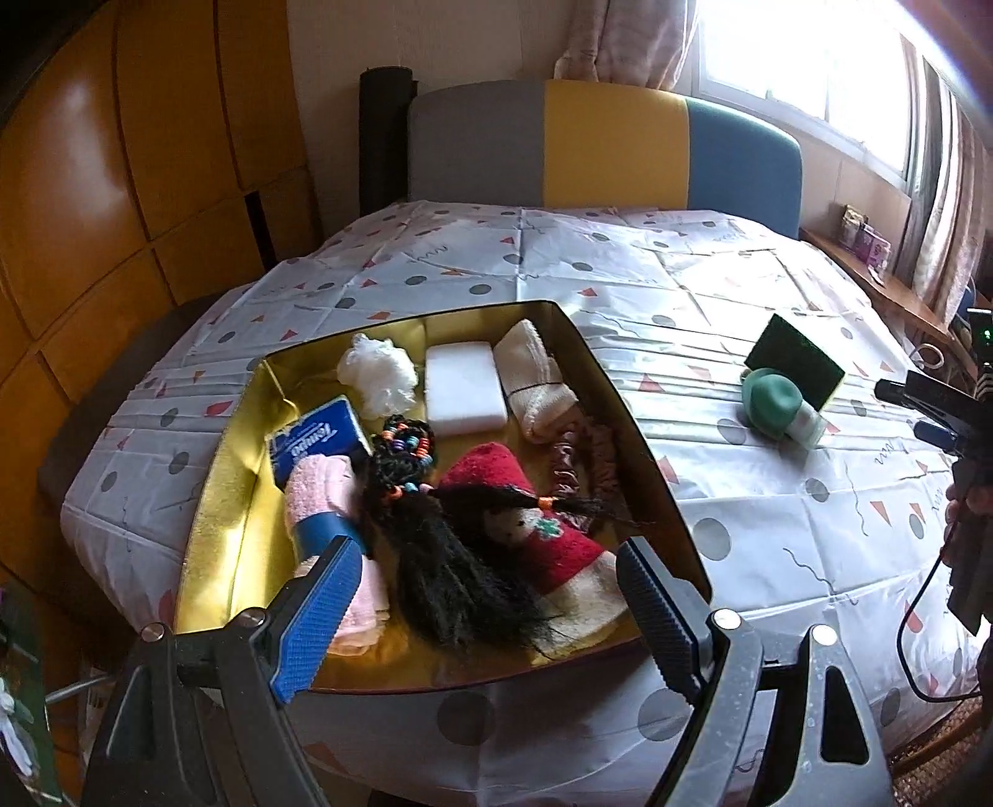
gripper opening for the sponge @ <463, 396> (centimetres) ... 5.7
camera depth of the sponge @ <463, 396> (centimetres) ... 27.8
